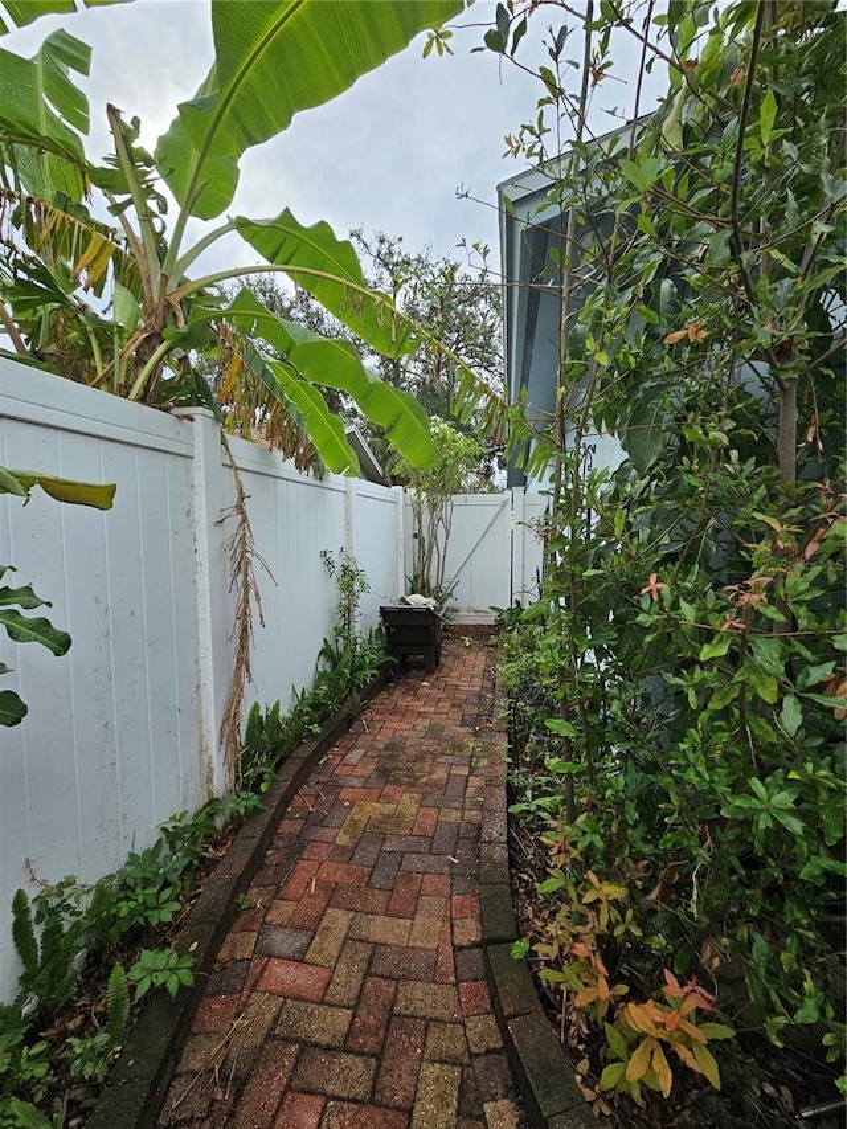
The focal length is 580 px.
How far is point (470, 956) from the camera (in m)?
1.69
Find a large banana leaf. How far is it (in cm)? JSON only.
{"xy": [339, 375], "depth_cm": 261.3}
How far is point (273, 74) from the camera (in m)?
1.88
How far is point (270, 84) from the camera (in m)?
1.89
